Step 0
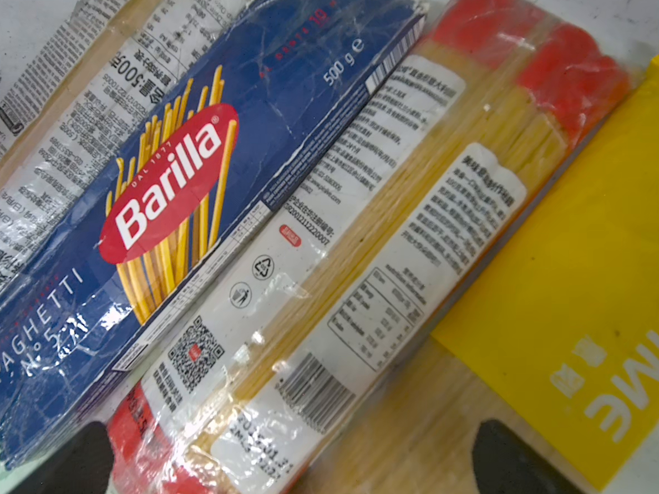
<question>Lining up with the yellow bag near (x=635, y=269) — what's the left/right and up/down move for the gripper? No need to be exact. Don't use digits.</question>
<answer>Five inches to the right and zero inches up.</answer>
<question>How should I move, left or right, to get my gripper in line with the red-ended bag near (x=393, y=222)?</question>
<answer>Right.</answer>
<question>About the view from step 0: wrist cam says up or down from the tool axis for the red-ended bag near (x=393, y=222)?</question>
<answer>Up.</answer>
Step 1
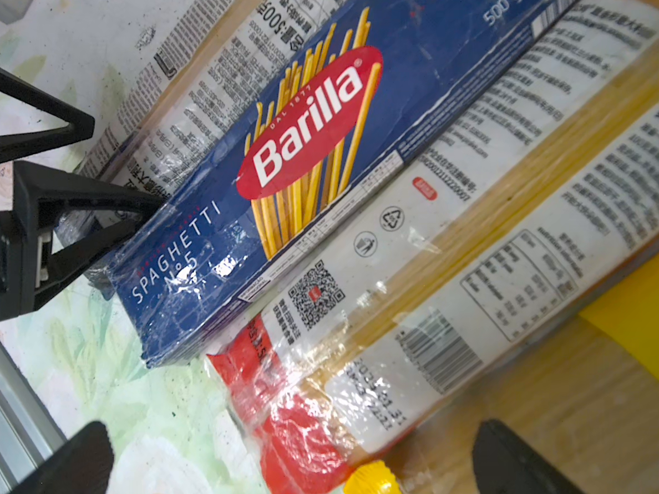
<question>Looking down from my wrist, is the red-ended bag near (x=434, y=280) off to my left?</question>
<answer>Nope.</answer>
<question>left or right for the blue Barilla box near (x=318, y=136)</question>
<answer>Right.</answer>
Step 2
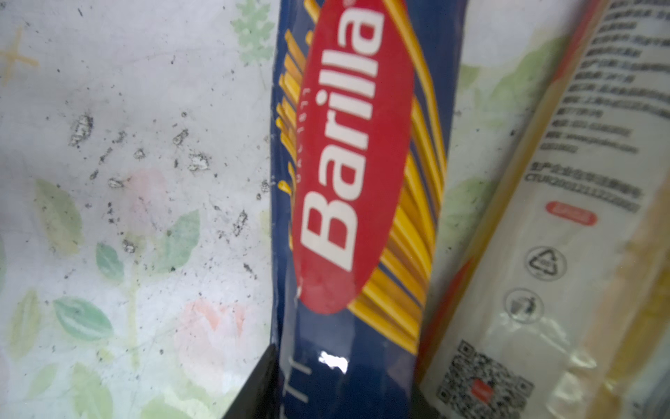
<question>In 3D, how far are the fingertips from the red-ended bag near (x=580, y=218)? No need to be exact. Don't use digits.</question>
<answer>Four inches.</answer>
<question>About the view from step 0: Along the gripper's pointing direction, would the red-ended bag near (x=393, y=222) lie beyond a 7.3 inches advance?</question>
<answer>Nope.</answer>
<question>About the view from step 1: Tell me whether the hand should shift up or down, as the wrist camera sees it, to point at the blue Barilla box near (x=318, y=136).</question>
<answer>Up.</answer>
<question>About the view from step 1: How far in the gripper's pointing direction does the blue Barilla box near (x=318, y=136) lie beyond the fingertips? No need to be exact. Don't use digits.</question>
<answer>Four inches.</answer>
